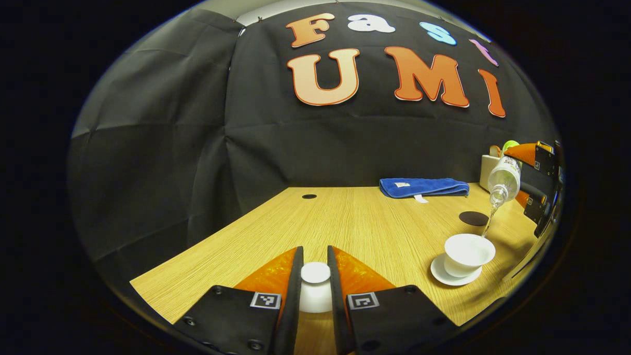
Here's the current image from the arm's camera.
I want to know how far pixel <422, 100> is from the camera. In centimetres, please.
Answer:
Close to 50.9 cm.
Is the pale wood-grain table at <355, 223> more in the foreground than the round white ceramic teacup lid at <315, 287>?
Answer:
No.
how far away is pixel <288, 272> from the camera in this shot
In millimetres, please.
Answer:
About 97 mm from the camera.
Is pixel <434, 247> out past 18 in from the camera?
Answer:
No.
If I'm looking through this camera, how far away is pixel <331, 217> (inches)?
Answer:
It's about 17.5 in away.
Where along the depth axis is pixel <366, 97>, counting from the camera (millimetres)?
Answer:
590 mm, roughly.
